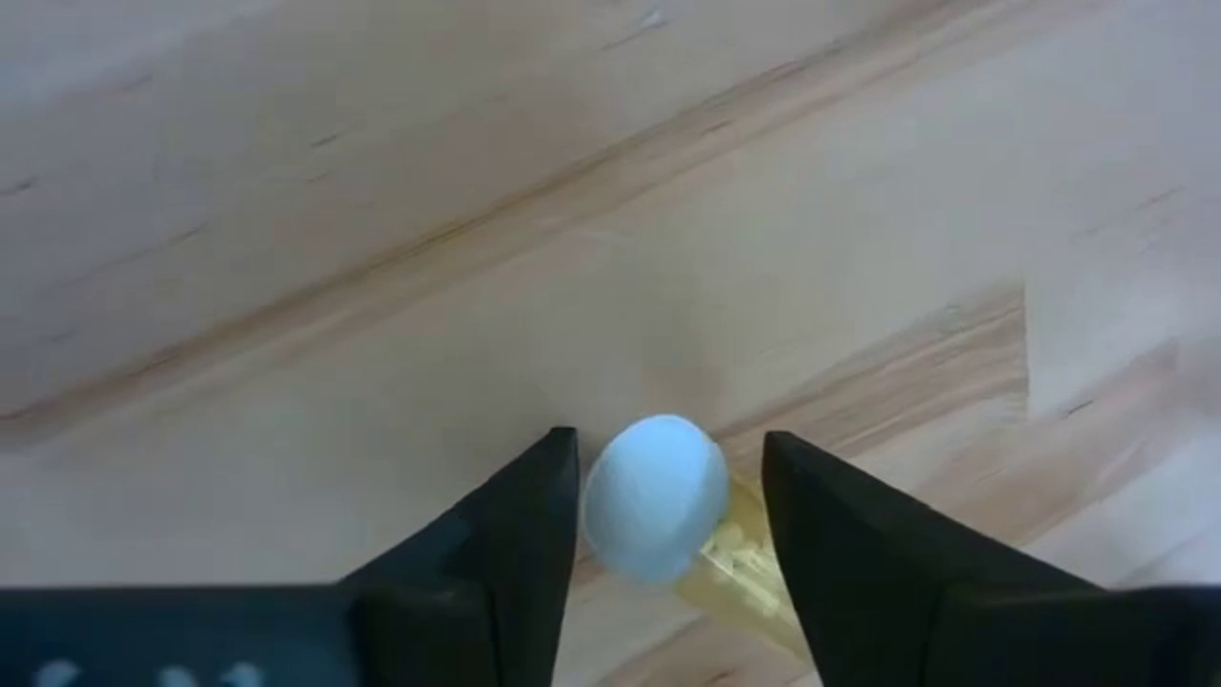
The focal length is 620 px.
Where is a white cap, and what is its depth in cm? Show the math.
Location: (655, 502)
Endpoints: (607, 564), (701, 429)
Size in the image = sqrt((701 - 607)**2 + (564 - 429)**2) = 165 px
Real size ~ 3.0 cm
Depth = focal length * real size / size in the image = 620 * 3.0 / 165 = 11.3 cm
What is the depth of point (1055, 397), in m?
0.143
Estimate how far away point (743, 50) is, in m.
0.087
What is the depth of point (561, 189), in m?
0.087
